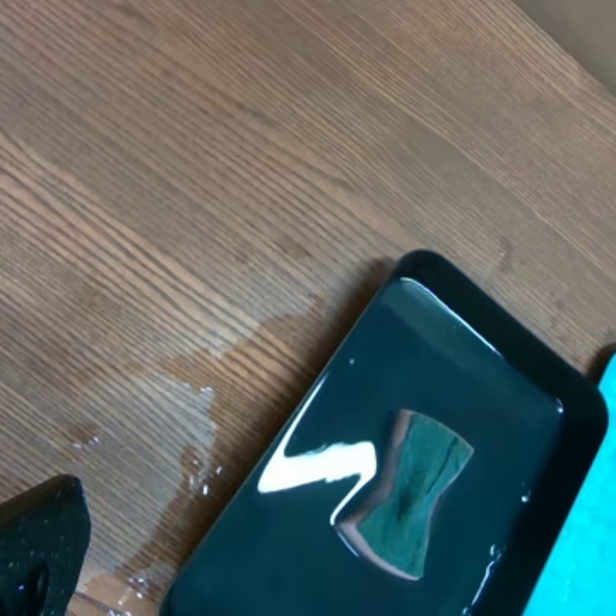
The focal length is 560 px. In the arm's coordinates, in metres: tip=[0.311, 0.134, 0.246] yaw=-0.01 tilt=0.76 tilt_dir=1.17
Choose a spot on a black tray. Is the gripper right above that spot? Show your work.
Black tray: pixel (476, 384)
Where the gripper would land: (206, 460)
Error right in the image ≈ 0.180 m
Error up in the image ≈ 0.053 m
Image right, in the arm's axes = (cos(yaw), sin(yaw)) = (cos(-0.01), sin(-0.01)) = (1.000, -0.010)
Image up, in the arm's axes = (-sin(yaw), cos(yaw)) = (0.010, 1.000)
Move = error right · image right + error up · image up = 0.180 · (1.000, -0.010) + 0.053 · (0.010, 1.000) = (0.181, 0.051) m
Goal = tip + move = (0.311, 0.134) + (0.181, 0.051) = (0.492, 0.185) m
Distance to move = √(0.181² + 0.051²) = 0.188 m
Lined up (within 0.02 m)? 0.188 ≥ 0.02, so no
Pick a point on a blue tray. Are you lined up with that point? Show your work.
Blue tray: pixel (603, 505)
Where the gripper would land: (206, 460)
Error right in the image ≈ 0.285 m
Error up in the image ≈ -0.031 m
Image right, in the arm's axes = (cos(yaw), sin(yaw)) = (cos(-0.01), sin(-0.01)) = (1.000, -0.010)
Image up, in the arm's axes = (-sin(yaw), cos(yaw)) = (0.010, 1.000)
Move = error right · image right + error up · image up = 0.285 · (1.000, -0.010) + (-0.031) · (0.010, 1.000) = (0.285, -0.034) m
Goal = tip + move = (0.311, 0.134) + (0.285, -0.034) = (0.596, 0.100) m
Distance to move = √(0.285² + (-0.034)²) = 0.287 m
Lined up (within 0.02 m)? 0.287 ≥ 0.02, so no
